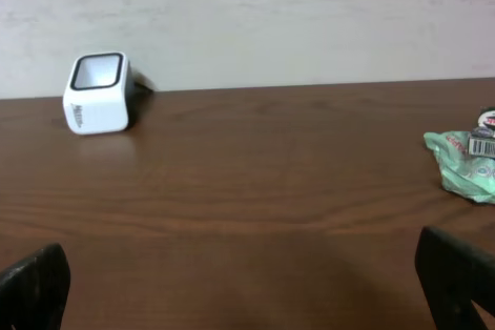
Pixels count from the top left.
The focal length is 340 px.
Check whether the barcode label near x=485, y=148 sits less than 700 mm away from the jaw tips. Answer yes or no.
Answer: yes
